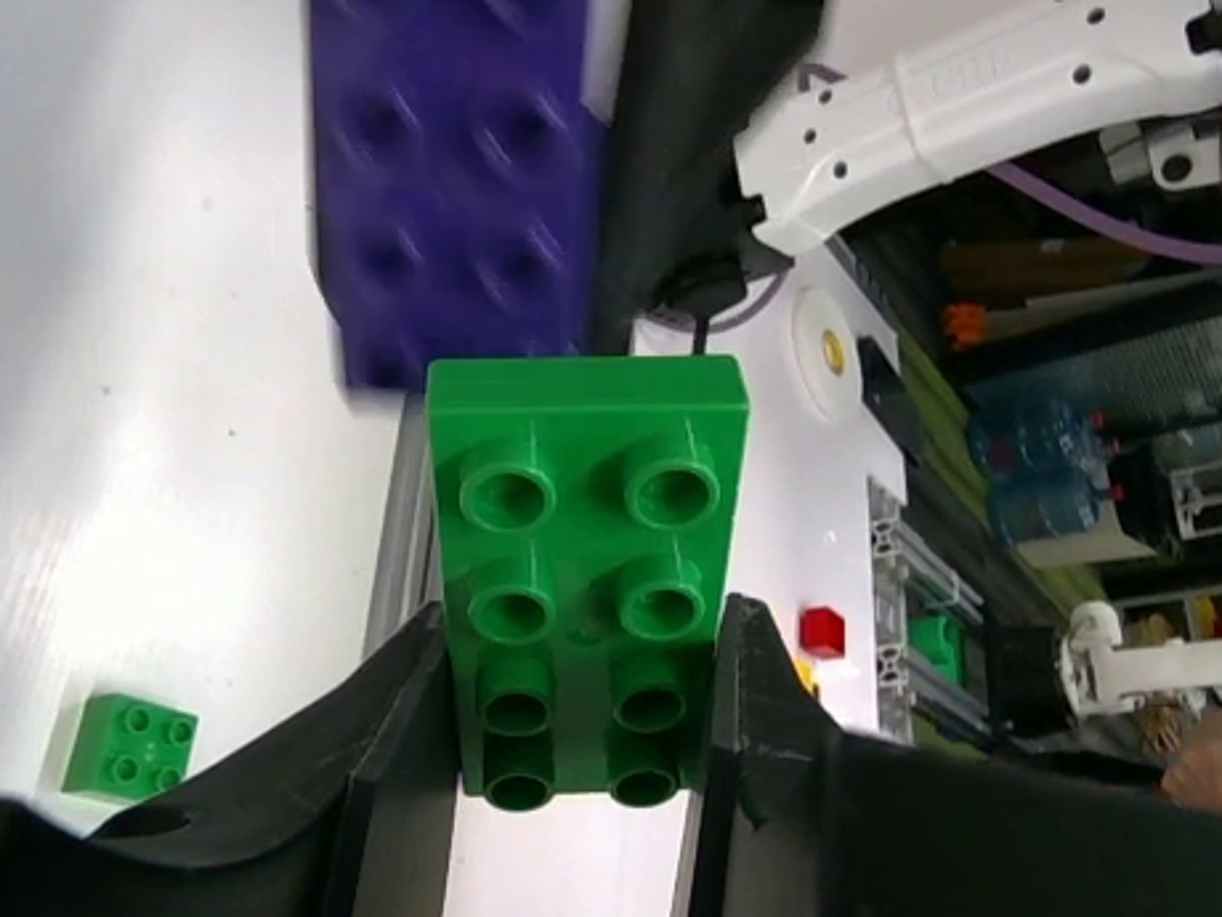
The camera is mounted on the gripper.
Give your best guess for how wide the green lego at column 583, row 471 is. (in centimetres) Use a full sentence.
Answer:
A grasp on the green lego at column 583, row 471 requires a jaw opening of about 3.1cm.
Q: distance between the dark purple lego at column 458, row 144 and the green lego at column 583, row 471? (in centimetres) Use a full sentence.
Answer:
The Euclidean distance from the dark purple lego at column 458, row 144 to the green lego at column 583, row 471 measures 4.2cm.
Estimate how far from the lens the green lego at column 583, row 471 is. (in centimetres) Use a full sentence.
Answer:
The z-distance from the camera to the green lego at column 583, row 471 is 10.6cm.
